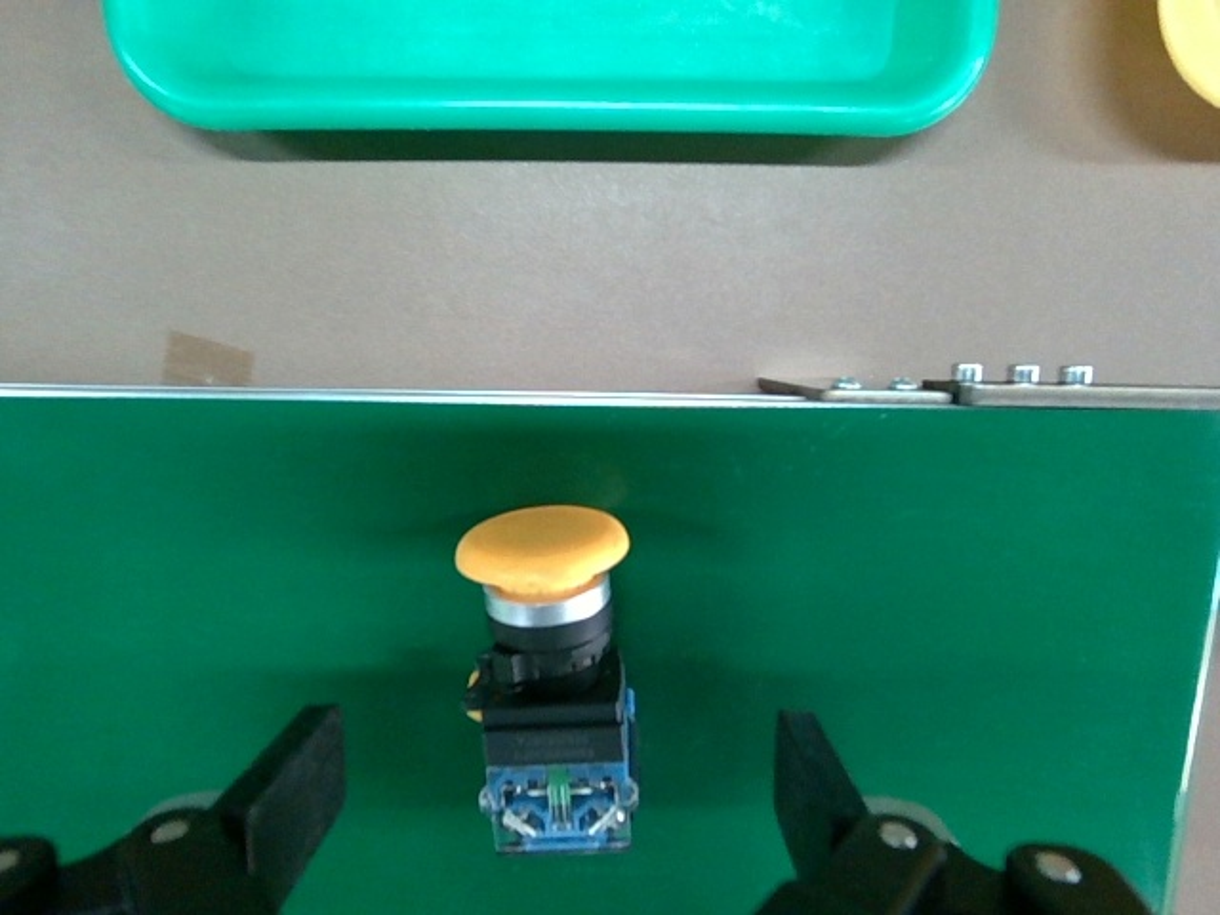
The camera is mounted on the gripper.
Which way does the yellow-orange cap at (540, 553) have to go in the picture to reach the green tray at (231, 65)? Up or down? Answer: up
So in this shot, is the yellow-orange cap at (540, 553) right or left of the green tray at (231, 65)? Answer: right
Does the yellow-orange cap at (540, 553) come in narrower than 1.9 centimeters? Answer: No
